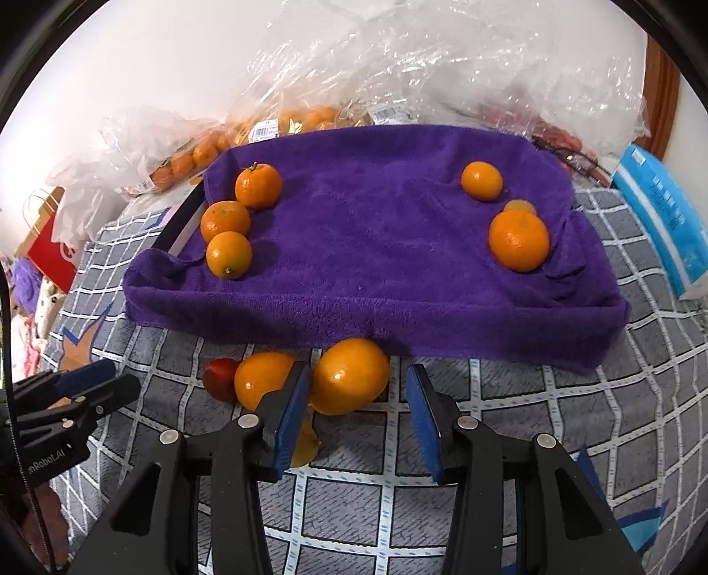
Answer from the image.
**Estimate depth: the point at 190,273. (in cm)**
19.1cm.

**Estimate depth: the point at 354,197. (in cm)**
20.7cm.

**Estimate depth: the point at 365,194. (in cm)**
20.9cm.

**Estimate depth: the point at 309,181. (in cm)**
23.5cm.

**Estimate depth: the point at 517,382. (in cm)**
11.9cm.

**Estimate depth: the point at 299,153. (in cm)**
24.5cm.

